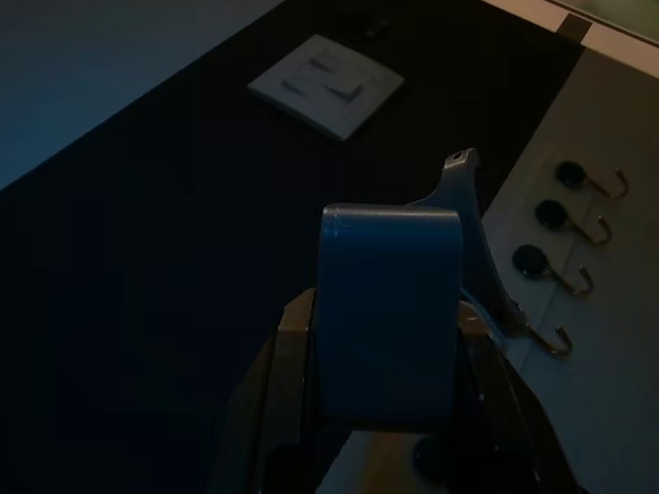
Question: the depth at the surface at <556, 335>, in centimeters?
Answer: 26.5 centimeters

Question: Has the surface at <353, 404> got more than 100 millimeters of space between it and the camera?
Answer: no

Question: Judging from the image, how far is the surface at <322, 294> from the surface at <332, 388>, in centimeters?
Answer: 1.6 centimeters

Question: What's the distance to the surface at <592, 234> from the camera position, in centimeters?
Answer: 30.9 centimeters

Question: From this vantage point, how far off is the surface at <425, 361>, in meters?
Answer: 0.078 meters

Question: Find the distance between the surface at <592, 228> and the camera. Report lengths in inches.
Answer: 12.3 inches

